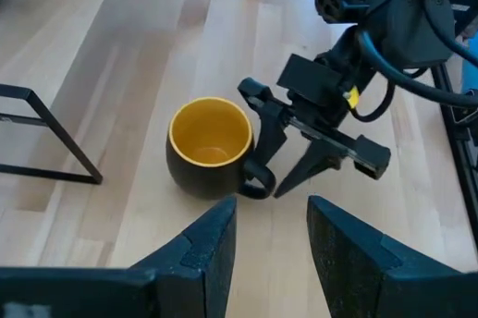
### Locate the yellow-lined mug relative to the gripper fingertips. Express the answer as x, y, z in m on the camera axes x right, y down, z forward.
[-0.051, -0.034, 0.264]

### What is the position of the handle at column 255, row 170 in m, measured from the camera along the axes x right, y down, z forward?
[0.014, 0.017, 0.322]

